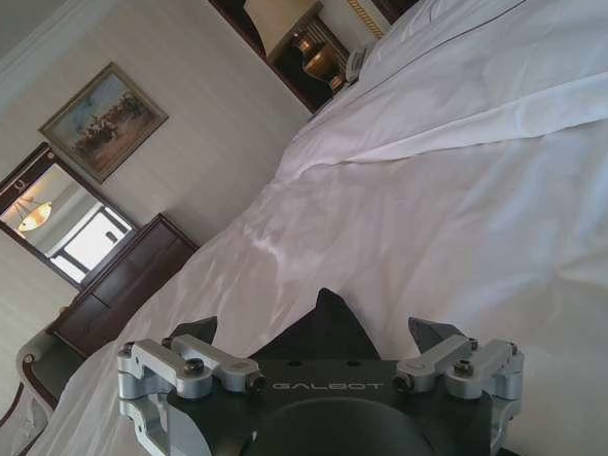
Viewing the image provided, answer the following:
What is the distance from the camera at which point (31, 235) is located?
3.07 metres

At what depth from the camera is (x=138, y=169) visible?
3.29m

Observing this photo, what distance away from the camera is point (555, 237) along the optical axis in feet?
0.83

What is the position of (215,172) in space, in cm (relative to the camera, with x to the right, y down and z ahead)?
(-76.2, -47.8, 346.4)

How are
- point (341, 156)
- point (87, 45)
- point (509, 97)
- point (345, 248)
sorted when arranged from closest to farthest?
point (509, 97)
point (345, 248)
point (341, 156)
point (87, 45)

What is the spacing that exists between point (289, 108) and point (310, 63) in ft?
4.21

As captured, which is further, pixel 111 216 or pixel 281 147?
pixel 281 147

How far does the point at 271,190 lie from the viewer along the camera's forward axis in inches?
55.76

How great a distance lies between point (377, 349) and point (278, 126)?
3435 mm

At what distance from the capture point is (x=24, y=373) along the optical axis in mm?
2481

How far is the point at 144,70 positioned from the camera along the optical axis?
10.698ft

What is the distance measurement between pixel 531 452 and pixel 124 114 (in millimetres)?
3575

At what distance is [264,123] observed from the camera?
11.659 ft

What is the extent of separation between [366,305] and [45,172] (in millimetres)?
3447

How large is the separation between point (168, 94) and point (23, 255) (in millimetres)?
1727

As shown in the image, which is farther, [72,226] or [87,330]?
[72,226]

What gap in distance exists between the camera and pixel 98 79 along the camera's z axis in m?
3.16

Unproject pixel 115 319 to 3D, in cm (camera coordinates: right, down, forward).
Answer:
(-136.1, 66.3, 286.4)

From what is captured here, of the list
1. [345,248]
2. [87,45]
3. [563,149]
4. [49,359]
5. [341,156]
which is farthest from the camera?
[87,45]

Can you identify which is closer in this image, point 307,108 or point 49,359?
point 49,359

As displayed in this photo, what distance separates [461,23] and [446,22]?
3.00 inches

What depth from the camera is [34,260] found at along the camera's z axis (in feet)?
10.20

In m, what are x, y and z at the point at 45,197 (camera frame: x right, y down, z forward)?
(-2.018, -0.242, 3.085)
